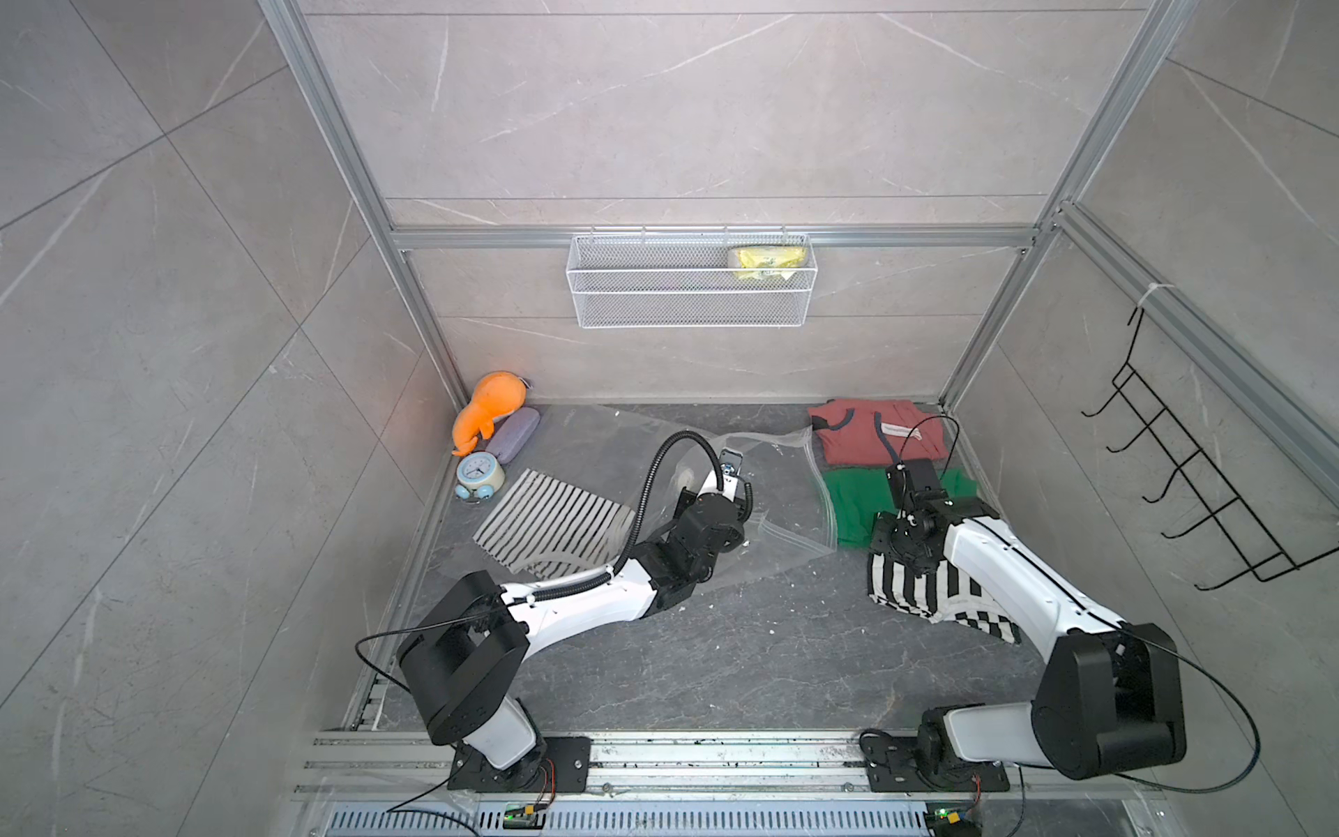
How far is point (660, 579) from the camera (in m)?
0.613
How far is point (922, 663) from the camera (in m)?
0.844
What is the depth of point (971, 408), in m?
1.217
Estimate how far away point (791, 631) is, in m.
0.879
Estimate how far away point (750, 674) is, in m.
0.835
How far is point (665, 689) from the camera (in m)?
0.822
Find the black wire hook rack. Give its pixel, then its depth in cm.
(1218, 501), 65.9 cm
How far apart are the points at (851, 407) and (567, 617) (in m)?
0.900
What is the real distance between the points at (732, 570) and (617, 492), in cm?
36.5
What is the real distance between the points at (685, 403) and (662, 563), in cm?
65.8
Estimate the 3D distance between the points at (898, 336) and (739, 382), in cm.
36.7
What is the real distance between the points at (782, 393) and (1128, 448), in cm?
66.3
